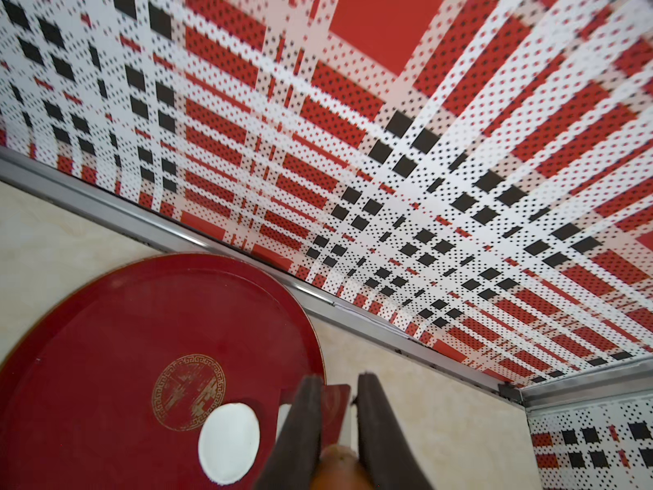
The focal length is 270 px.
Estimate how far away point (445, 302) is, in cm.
44.5
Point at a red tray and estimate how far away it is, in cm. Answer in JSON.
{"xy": [185, 334], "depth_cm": 32.5}
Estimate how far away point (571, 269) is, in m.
0.340
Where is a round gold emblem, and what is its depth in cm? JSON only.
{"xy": [188, 393], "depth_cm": 29.6}
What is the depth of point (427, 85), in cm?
23.4
